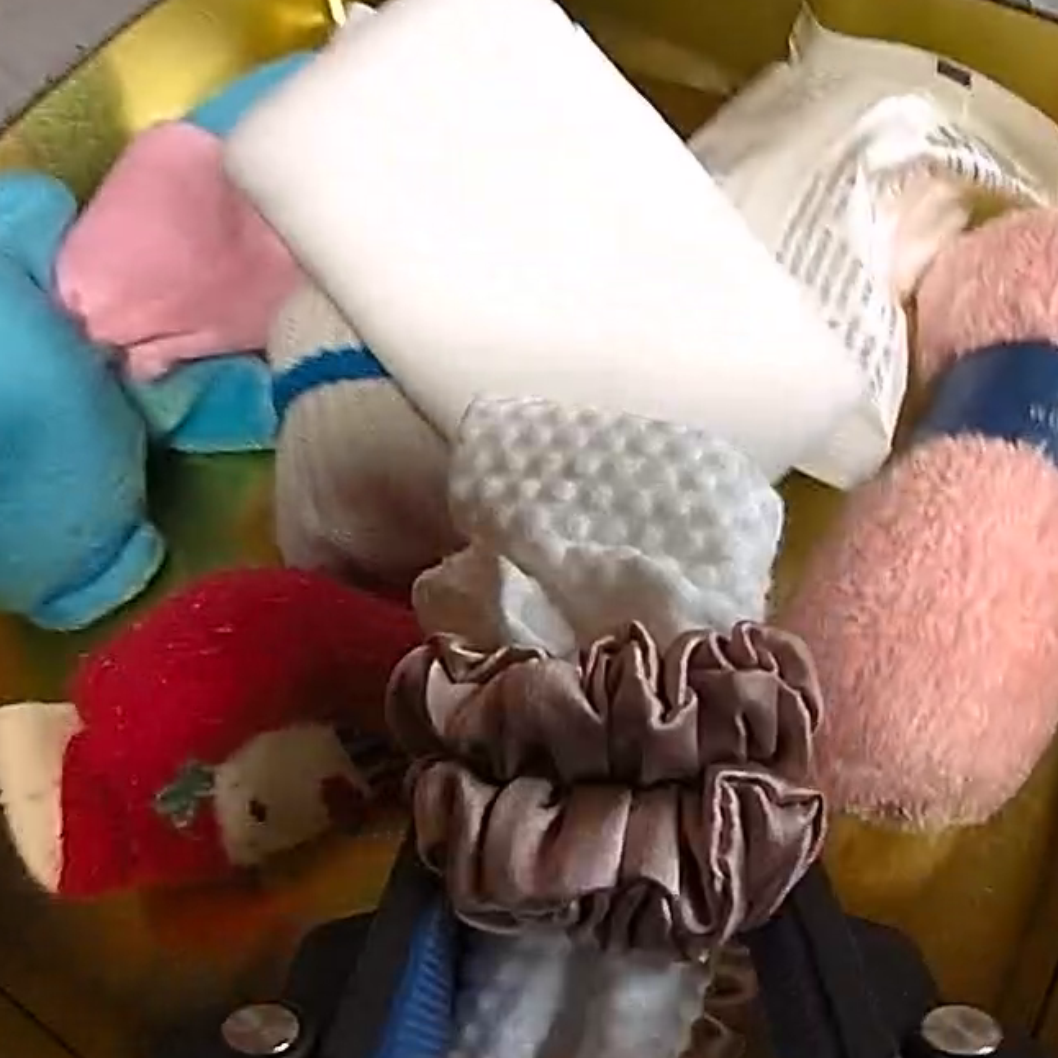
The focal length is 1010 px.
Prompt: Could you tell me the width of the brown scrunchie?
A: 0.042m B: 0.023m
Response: A

